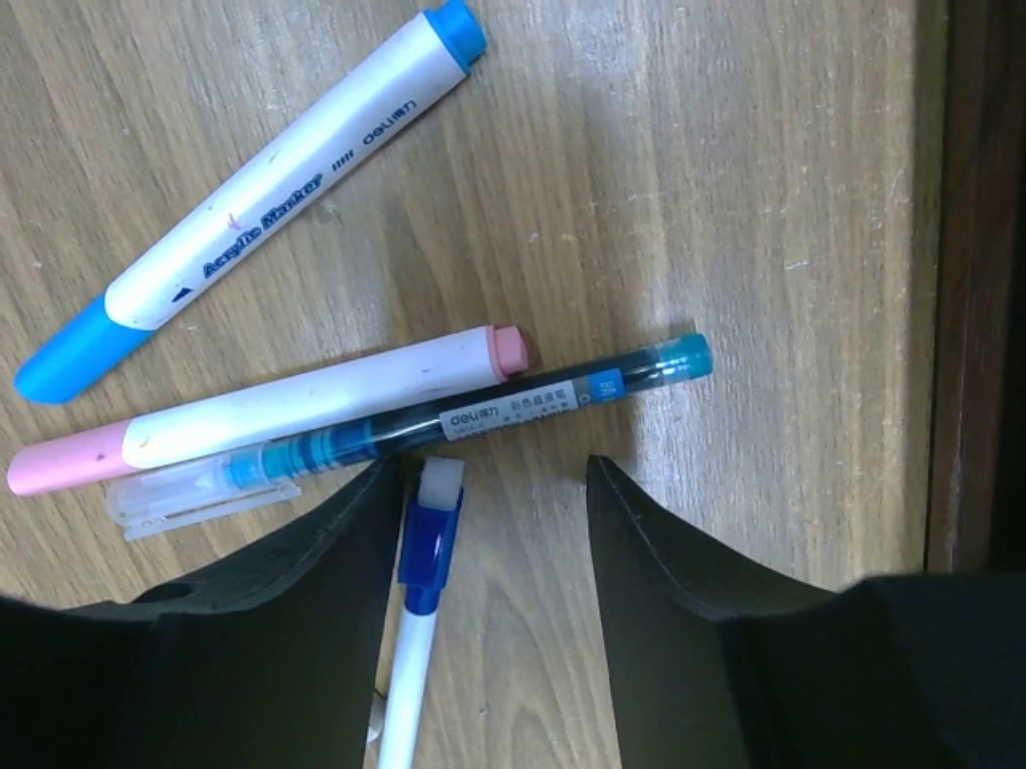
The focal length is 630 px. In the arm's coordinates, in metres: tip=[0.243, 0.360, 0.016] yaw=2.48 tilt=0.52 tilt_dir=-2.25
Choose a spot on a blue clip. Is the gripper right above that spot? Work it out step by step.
Blue clip: at (425, 561)
Where the gripper would land: (492, 464)
Gap right in the picture ≈ -0.016 m
Gap up in the picture ≈ -0.017 m
Picture right, in the arm's axes = (cos(yaw), sin(yaw)) = (cos(2.48), sin(2.48)) = (-0.789, 0.614)
Picture up, in the arm's axes = (-sin(yaw), cos(yaw)) = (-0.614, -0.789)
Move = gap right · picture right + gap up · picture up = -0.016 · (-0.789, 0.614) + (-0.017) · (-0.614, -0.789) = (0.023, 0.004) m
Target = tip + move = (0.243, 0.360) + (0.023, 0.004) = (0.266, 0.364) m
Length of the move = √(0.023² + 0.004²) = 0.023 m
Lined up (within 0.02 m)? 0.023 ≥ 0.02, so no
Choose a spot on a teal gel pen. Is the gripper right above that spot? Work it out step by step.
Teal gel pen: at (483, 420)
Where the gripper would land: (492, 464)
Gap right in the picture ≈ -0.001 m
Gap up in the picture ≈ 0.016 m
Picture right, in the arm's axes = (cos(yaw), sin(yaw)) = (cos(2.48), sin(2.48)) = (-0.789, 0.614)
Picture up, in the arm's axes = (-sin(yaw), cos(yaw)) = (-0.614, -0.789)
Move = gap right · picture right + gap up · picture up = -0.001 · (-0.789, 0.614) + 0.016 · (-0.614, -0.789) = (-0.009, -0.013) m
Target = tip + move = (0.243, 0.360) + (-0.009, -0.013) = (0.234, 0.347) m
Length of the move = √((-0.009)² + (-0.013)²) = 0.016 m
Lined up (within 0.02 m)? 0.016 < 0.02, so yes
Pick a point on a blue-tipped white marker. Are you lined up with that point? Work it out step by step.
Blue-tipped white marker: at (258, 210)
Where the gripper would land: (492, 464)
Gap right in the picture ≈ -0.044 m
Gap up in the picture ≈ 0.061 m
Picture right, in the arm's axes = (cos(yaw), sin(yaw)) = (cos(2.48), sin(2.48)) = (-0.789, 0.614)
Picture up, in the arm's axes = (-sin(yaw), cos(yaw)) = (-0.614, -0.789)
Move = gap right · picture right + gap up · picture up = -0.044 · (-0.789, 0.614) + 0.061 · (-0.614, -0.789) = (-0.003, -0.075) m
Target = tip + move = (0.243, 0.360) + (-0.003, -0.075) = (0.240, 0.285) m
Length of the move = √((-0.003)² + (-0.075)²) = 0.075 m
Lined up (within 0.02 m)? 0.075 ≥ 0.02, so no
